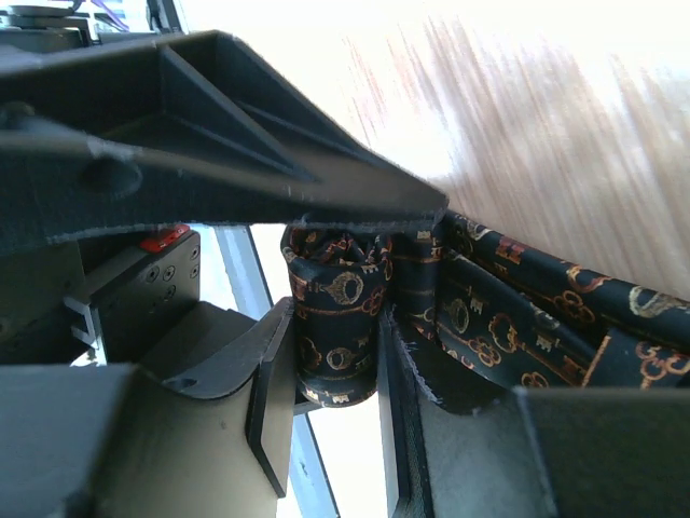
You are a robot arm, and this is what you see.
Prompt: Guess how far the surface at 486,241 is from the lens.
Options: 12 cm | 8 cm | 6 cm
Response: 12 cm

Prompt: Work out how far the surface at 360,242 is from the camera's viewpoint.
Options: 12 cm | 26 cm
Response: 12 cm

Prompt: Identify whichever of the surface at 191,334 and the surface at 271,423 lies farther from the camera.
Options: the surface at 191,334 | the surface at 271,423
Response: the surface at 191,334

